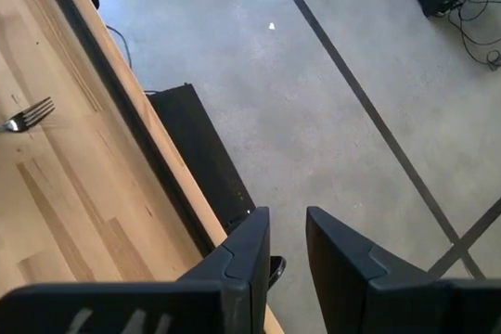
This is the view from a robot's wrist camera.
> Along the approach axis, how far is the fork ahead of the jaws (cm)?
approximately 31 centimetres
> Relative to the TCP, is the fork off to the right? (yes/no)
no
